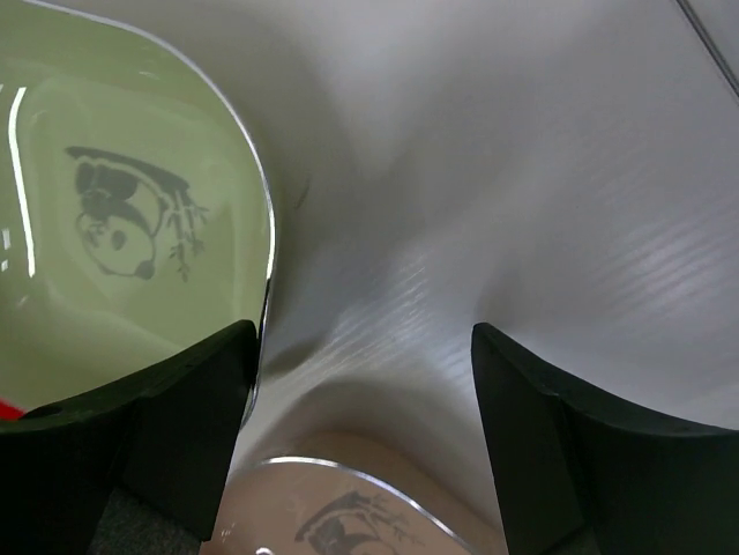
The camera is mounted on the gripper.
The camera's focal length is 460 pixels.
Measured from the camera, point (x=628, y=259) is 5.3 in away.
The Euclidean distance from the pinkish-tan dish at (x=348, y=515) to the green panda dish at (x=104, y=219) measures 6.4 in.
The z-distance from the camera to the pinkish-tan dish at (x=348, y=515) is 7.9 in.
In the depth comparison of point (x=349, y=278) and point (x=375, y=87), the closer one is point (x=375, y=87).
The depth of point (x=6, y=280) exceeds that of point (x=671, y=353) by 2.3 in.
